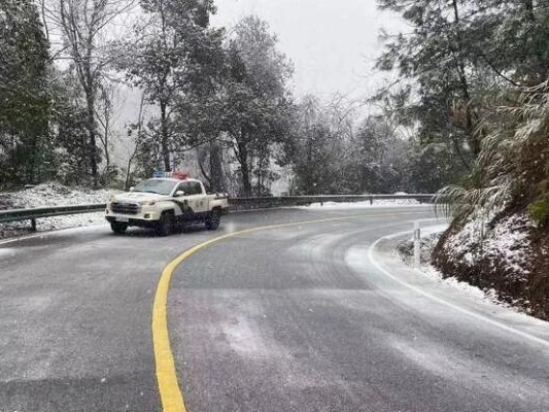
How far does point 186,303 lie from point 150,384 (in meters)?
2.68

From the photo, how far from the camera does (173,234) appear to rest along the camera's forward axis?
15.4 m

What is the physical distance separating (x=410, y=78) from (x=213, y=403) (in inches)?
681

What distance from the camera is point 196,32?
2841 cm

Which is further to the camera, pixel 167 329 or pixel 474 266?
pixel 474 266

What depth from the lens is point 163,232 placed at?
1453 cm

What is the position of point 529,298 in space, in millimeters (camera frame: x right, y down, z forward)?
(3623, 1308, 7387)

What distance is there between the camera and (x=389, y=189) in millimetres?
43863

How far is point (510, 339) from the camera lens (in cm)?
565

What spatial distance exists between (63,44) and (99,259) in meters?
21.3

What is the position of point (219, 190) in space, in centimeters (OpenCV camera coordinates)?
(-387, -113, 3639)

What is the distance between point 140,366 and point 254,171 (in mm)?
32355

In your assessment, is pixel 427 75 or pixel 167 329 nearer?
pixel 167 329

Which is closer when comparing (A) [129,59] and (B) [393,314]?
(B) [393,314]

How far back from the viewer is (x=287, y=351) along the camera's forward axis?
4.77m

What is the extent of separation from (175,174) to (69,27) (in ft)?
50.3

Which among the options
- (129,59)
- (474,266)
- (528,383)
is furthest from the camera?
(129,59)

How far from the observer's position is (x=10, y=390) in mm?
3674

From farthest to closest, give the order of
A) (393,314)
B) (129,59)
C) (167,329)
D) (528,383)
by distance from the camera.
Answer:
(129,59) > (393,314) > (167,329) > (528,383)

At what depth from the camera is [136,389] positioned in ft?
12.3

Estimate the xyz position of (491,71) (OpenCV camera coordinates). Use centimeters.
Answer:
(738, -457, 1766)

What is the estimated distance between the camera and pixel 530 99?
9849 mm

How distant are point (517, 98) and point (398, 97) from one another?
27.6 feet
